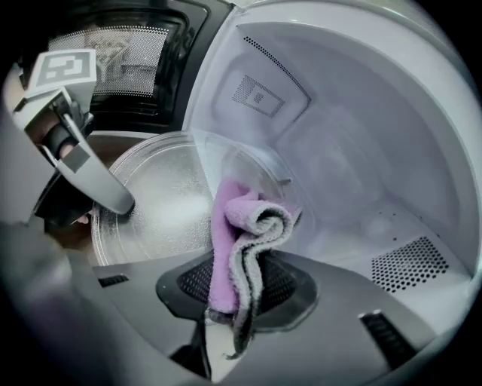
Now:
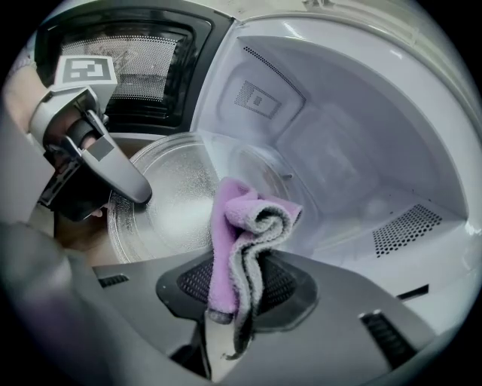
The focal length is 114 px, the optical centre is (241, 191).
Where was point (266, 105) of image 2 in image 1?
[267, 103]
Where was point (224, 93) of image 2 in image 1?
[221, 89]
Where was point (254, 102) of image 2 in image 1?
[254, 100]
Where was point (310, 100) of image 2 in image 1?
[315, 100]
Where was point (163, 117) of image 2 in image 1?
[152, 115]
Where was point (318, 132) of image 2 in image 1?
[322, 135]
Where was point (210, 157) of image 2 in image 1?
[201, 160]
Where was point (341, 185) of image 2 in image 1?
[342, 193]
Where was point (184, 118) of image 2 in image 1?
[175, 116]
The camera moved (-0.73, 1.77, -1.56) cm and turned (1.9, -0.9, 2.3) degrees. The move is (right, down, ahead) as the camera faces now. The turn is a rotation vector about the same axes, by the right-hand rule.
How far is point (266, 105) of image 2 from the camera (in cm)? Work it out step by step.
In image 1: (267, 103)
Lens distortion: too large to triangulate
Estimated depth ≈ 24.7 cm
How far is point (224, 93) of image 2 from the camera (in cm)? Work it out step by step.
In image 1: (221, 89)
Lens distortion: too large to triangulate
Estimated depth ≈ 17.6 cm
